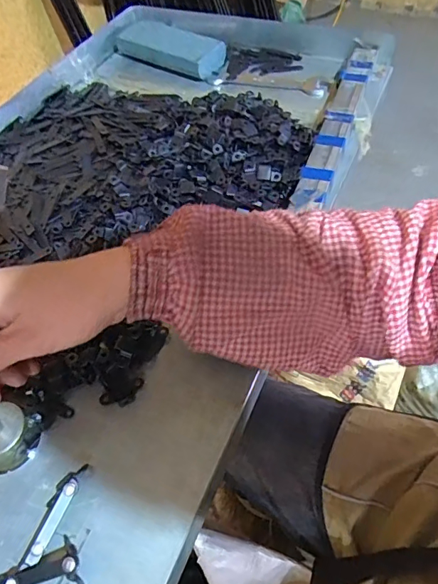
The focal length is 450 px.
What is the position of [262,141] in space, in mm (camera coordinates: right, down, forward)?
(47, -161, 479)

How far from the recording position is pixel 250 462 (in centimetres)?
51.0

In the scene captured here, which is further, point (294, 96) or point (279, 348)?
point (294, 96)

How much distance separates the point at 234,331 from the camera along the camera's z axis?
11.61 inches

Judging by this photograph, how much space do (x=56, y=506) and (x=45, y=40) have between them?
4.934ft

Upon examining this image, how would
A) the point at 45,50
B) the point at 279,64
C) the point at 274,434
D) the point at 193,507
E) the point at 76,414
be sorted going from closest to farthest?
the point at 193,507, the point at 76,414, the point at 274,434, the point at 279,64, the point at 45,50

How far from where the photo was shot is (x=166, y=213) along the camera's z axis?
0.422m

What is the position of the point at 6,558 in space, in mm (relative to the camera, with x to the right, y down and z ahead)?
(-134, 167, 278)

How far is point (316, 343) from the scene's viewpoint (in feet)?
1.040

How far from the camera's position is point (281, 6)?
1.626 meters

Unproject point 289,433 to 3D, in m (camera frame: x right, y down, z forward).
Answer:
(0.080, 0.162, 0.508)

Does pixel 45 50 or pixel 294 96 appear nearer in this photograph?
pixel 294 96

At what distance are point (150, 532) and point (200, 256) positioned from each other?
17.7 cm

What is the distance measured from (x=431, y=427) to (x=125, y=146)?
46.3 centimetres

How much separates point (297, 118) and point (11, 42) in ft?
3.755

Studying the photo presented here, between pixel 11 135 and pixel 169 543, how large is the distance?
47.4 centimetres

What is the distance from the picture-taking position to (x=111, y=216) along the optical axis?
1.422 ft

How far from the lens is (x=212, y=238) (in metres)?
0.294

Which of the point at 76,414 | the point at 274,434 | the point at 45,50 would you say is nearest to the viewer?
the point at 76,414

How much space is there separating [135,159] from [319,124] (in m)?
0.208

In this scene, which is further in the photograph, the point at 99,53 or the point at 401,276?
the point at 99,53

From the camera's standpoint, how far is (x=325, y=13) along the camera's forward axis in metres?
2.173

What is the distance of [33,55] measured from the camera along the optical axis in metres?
1.361
